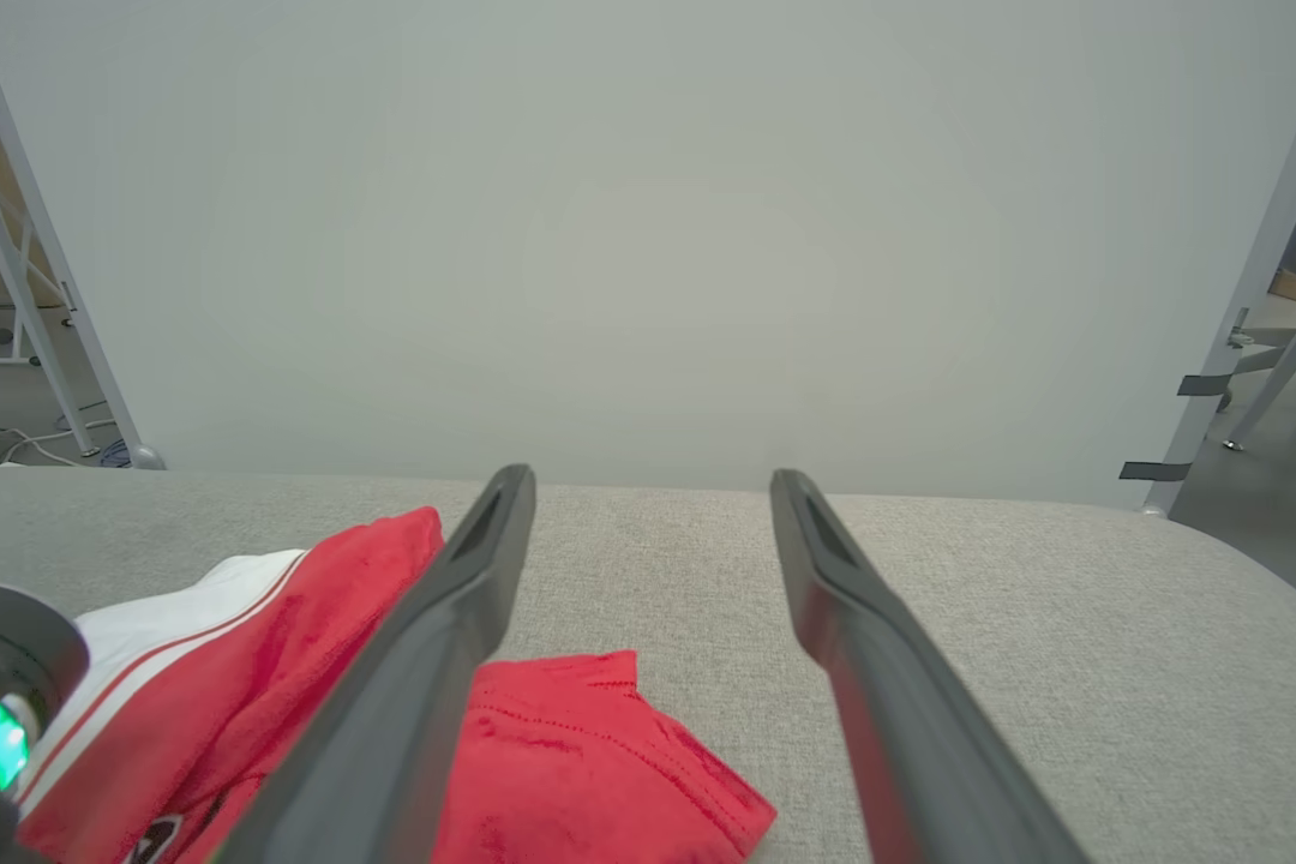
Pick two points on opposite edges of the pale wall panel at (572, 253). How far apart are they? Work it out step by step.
Actual span ≈ 116.1 cm
Edges: (67, 253), (1247, 253)
Span in pixels = 1247 - 67 = 1180 px
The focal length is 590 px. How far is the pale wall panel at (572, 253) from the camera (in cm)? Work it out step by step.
Distance from the camera = focal length * actual span / span in pixels = 590 * 116.1 / 1180 = 58.0 cm
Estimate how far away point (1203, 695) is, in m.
0.249
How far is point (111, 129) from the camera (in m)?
0.561
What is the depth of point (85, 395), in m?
1.588
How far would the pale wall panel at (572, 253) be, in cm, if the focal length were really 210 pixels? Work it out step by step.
Distance from the camera = focal length * actual span / span in pixels = 210 * 116.1 / 1180 = 20.7 cm
